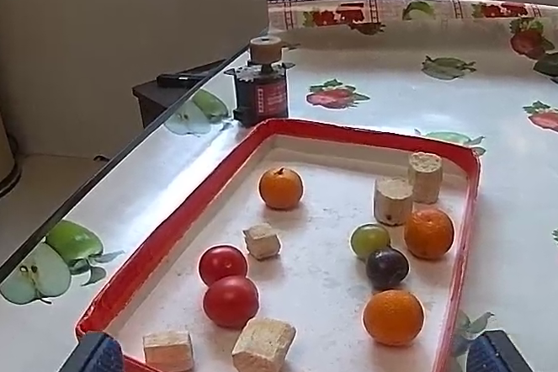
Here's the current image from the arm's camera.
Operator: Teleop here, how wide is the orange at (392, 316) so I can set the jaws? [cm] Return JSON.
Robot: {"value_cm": 3.5}
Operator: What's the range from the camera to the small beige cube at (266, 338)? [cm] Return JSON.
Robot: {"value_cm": 27.1}
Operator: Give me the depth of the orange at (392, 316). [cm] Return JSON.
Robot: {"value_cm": 28.3}
